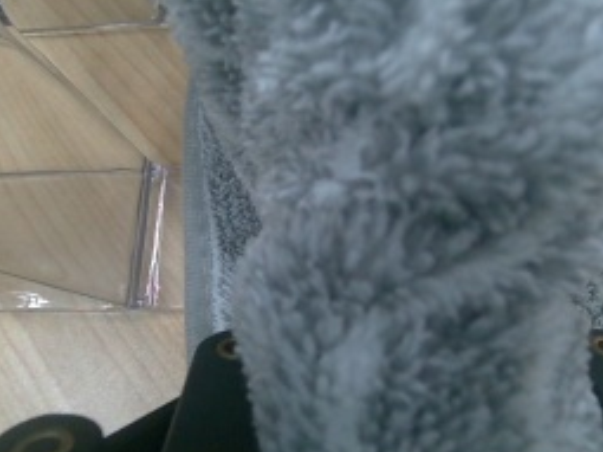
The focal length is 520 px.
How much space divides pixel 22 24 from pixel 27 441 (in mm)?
180

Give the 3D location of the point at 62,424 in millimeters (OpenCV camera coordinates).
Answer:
(-31, 26, 70)

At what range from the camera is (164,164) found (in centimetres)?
17.3

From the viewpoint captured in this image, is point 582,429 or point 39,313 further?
point 39,313

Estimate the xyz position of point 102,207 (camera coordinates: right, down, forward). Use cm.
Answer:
(-6.4, -0.6, 17.2)

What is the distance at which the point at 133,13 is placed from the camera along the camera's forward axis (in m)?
0.193

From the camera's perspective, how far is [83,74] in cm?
18.8

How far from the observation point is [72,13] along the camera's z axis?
19.7cm

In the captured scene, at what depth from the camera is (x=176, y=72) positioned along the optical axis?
0.182 m

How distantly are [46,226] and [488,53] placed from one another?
0.159 meters

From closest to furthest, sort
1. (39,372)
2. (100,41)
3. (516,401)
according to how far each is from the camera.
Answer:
1. (516,401)
2. (39,372)
3. (100,41)

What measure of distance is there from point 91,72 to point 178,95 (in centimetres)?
3.5

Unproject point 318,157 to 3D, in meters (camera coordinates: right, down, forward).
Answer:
(0.002, -0.008, 0.060)

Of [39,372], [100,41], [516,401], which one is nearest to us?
[516,401]

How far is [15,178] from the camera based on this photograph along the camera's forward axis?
7.13 inches

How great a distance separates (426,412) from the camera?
53mm

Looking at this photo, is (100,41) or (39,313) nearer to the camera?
(39,313)

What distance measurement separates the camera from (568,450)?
0.056 meters

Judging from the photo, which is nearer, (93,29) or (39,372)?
(39,372)

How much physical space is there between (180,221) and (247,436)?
0.361 ft

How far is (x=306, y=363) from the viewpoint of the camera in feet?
0.189
